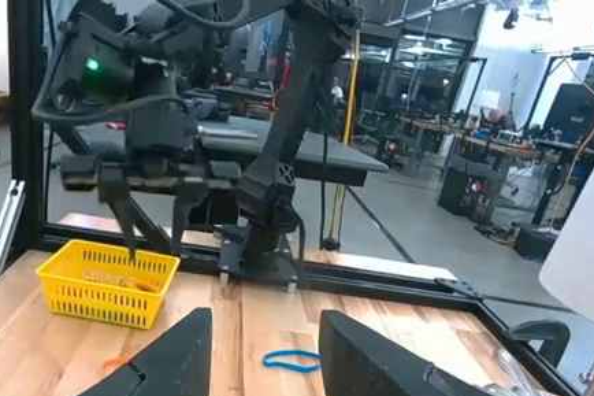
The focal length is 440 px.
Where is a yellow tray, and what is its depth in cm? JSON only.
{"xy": [106, 288], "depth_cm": 51.5}
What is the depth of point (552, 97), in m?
4.254
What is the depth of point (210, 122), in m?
1.240
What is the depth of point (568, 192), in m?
4.055
